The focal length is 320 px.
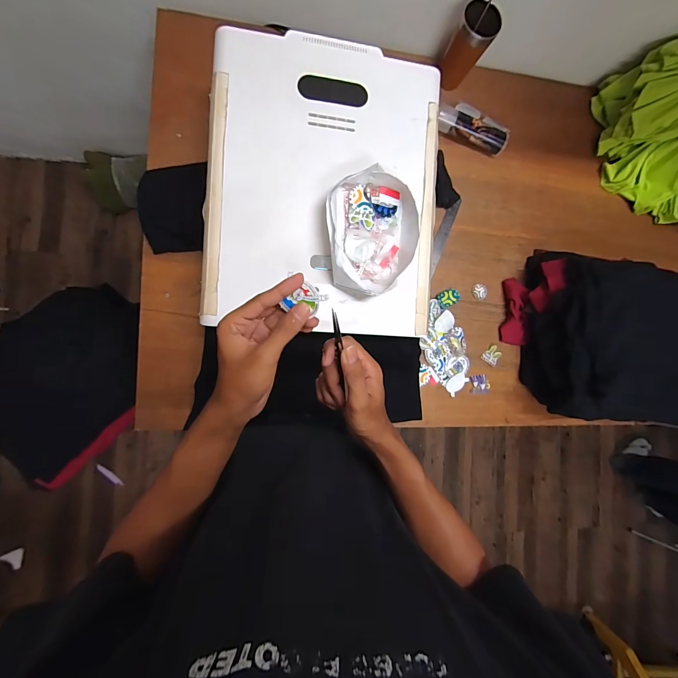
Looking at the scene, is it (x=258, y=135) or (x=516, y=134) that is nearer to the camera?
(x=258, y=135)

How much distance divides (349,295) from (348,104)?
34.0 centimetres

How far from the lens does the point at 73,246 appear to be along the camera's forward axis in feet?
4.69

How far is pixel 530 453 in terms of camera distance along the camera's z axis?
5.498 ft

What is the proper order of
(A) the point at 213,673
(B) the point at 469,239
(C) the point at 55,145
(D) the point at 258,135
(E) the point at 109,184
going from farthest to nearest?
(C) the point at 55,145
(E) the point at 109,184
(B) the point at 469,239
(D) the point at 258,135
(A) the point at 213,673

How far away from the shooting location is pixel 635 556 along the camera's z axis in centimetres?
179.3

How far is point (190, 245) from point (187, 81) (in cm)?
34.2

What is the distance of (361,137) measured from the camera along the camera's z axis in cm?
57.4

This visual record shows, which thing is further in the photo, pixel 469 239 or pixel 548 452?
pixel 548 452

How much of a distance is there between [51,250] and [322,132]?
1.48 metres

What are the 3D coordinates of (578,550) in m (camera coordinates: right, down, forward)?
(1.286, 1.135, 1.738)

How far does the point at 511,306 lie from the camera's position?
0.79 m

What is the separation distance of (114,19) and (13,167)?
85.9 centimetres

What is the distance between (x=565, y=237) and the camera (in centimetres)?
83.0

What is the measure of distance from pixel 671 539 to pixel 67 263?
3.30 metres

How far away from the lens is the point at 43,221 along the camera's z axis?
1374mm

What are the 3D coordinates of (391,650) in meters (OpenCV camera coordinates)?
(0.036, 0.211, 0.219)

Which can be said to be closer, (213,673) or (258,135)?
(213,673)

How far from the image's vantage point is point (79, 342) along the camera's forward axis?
830 millimetres

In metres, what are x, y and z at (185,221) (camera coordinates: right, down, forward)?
(-0.318, -0.245, 0.671)

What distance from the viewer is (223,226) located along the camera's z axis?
1.771 ft

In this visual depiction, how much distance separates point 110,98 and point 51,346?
1.47m

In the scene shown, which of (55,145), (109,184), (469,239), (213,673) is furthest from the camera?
(55,145)
